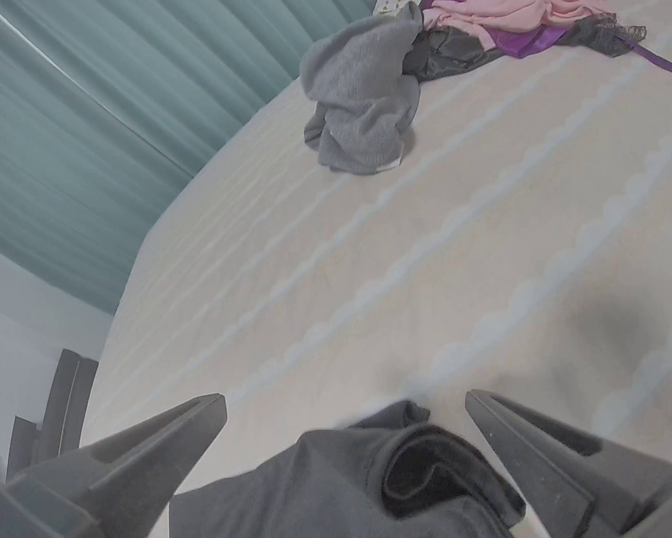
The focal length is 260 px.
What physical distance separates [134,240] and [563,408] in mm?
2182

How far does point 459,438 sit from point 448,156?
0.719ft

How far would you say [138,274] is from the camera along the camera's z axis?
88.6cm

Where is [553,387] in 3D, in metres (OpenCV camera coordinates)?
(0.107, 0.059, 0.101)

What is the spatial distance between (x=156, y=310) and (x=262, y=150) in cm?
43.4

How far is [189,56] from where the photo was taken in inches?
38.29

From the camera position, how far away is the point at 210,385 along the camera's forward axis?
0.26 metres

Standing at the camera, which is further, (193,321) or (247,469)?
(193,321)

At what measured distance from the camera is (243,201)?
0.47m

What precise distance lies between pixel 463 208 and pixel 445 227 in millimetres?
21

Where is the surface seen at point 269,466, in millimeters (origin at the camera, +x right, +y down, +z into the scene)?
(-47, 138, 156)

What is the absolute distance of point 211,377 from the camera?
0.878 feet

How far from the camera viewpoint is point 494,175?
0.18 m

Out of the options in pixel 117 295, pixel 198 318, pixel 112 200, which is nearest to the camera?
pixel 198 318

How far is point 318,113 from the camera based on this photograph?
359mm

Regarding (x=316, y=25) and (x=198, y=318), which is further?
(x=316, y=25)

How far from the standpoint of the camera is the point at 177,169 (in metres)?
1.37

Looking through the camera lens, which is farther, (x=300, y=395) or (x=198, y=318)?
(x=198, y=318)

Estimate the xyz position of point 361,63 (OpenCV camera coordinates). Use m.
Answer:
(0.027, -0.220, 0.240)

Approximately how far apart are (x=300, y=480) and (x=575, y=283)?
193mm

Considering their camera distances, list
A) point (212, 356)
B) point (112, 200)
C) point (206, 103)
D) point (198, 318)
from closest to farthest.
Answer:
point (212, 356) < point (198, 318) < point (206, 103) < point (112, 200)

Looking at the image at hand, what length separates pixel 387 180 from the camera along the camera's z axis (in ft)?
0.82

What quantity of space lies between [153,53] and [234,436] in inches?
62.73
